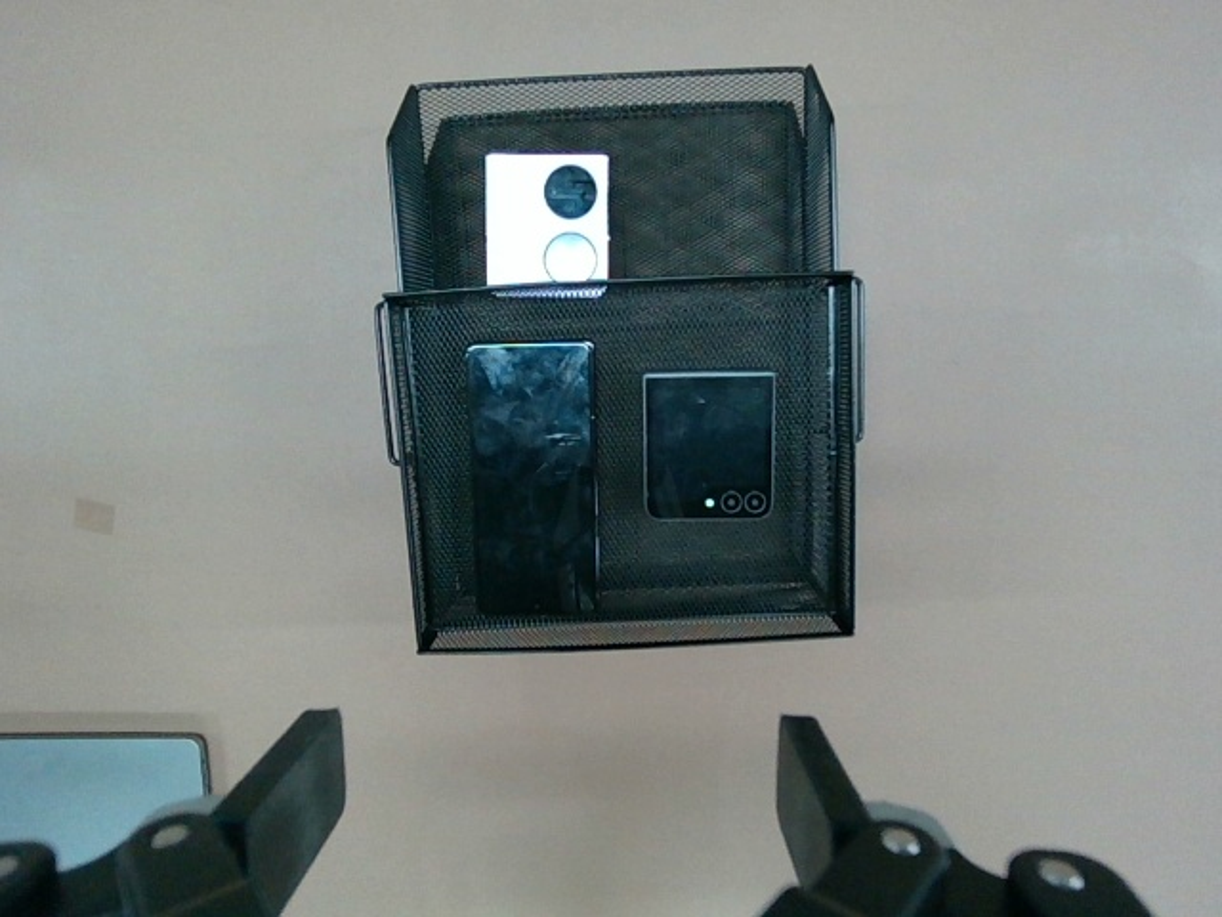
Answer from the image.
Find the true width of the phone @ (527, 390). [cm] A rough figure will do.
About 7cm.
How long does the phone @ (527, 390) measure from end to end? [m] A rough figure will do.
About 0.16m.
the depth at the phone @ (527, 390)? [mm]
About 418mm.
